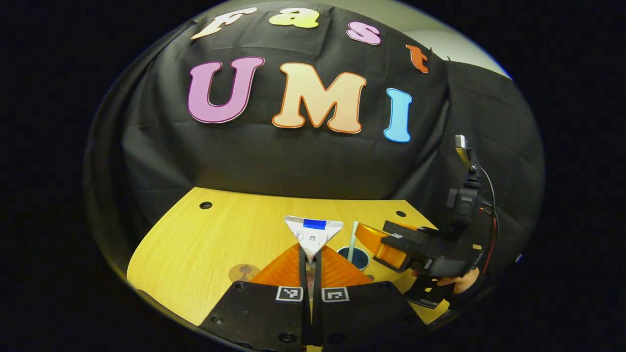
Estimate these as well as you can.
The spot at pixel <347, 101> appears at a camera distance of fifty centimetres.
The image puts the spot at pixel <294, 161> at a depth of sixty centimetres.
Ranking the spot at pixel <185, 229> and the spot at pixel <259, 129> by depth, the farther comes out as the spot at pixel <259, 129>.
The distance from the camera to the spot at pixel <429, 129> is fifty-eight centimetres.
